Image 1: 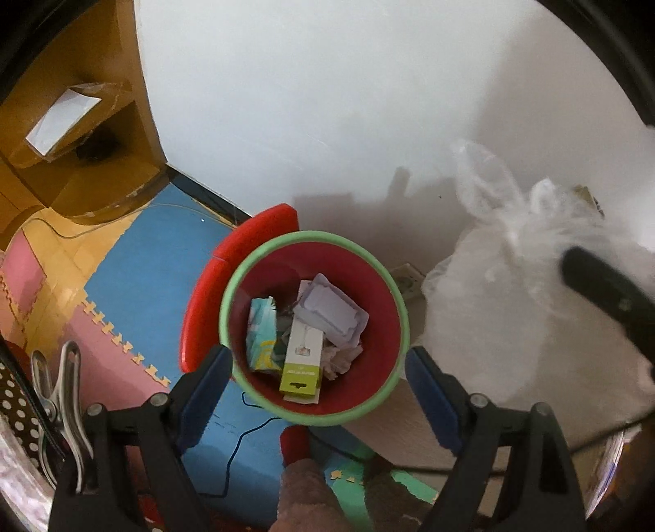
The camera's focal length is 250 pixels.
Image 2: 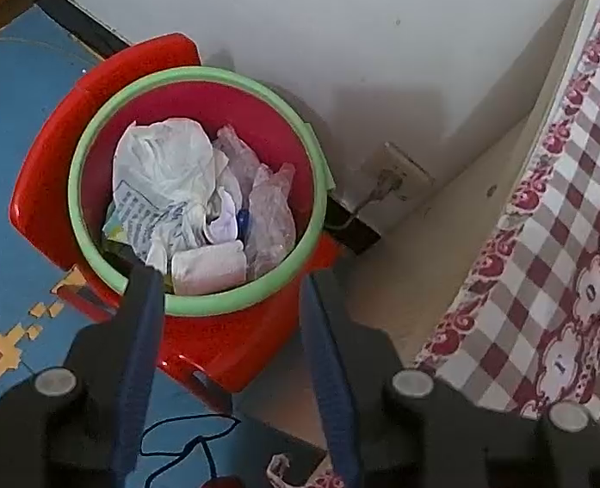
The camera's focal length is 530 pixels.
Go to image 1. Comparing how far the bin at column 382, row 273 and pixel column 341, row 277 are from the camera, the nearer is the bin at column 382, row 273.
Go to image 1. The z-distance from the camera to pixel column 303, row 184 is 19.0 in.
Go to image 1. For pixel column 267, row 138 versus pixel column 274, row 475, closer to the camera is pixel column 267, row 138.
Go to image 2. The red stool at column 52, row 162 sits 18.3 in from the camera.
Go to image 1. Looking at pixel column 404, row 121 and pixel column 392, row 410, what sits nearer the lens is pixel column 404, row 121.
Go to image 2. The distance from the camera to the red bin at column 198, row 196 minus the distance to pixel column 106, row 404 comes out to 17.2 in.
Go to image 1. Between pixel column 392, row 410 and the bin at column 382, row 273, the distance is 10.1 in.
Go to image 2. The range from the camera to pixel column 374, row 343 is 3.9 in.
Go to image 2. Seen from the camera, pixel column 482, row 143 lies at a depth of 22.6 in.
